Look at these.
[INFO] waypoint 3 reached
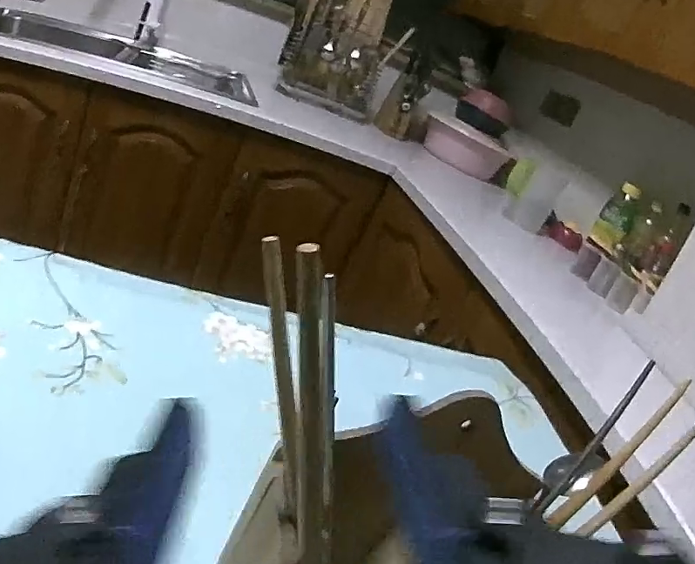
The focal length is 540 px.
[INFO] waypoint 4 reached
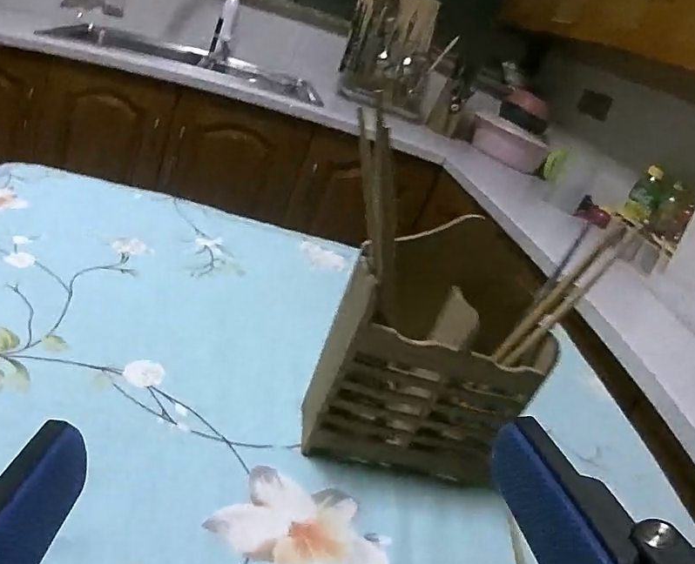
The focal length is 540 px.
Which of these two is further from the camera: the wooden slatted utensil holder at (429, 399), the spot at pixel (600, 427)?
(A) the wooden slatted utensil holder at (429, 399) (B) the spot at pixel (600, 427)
B
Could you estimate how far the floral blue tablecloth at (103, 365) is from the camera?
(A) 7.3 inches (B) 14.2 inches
B
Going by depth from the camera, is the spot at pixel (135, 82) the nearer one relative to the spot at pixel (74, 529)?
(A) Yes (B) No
B
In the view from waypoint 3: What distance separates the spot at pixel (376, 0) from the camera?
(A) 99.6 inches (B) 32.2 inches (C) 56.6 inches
C
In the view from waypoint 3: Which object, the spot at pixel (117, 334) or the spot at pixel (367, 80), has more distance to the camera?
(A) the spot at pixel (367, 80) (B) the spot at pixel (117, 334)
A
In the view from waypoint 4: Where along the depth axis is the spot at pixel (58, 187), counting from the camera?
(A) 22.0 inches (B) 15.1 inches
A
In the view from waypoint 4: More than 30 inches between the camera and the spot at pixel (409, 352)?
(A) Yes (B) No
B
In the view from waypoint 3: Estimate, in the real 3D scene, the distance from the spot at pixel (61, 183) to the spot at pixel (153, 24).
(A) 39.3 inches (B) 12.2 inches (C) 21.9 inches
C
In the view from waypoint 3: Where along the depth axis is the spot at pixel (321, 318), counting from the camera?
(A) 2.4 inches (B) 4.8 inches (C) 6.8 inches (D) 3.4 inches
B
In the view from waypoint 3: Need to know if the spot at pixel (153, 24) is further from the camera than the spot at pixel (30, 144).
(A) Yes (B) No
A
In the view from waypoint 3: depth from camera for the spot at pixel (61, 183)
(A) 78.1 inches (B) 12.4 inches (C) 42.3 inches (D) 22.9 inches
C
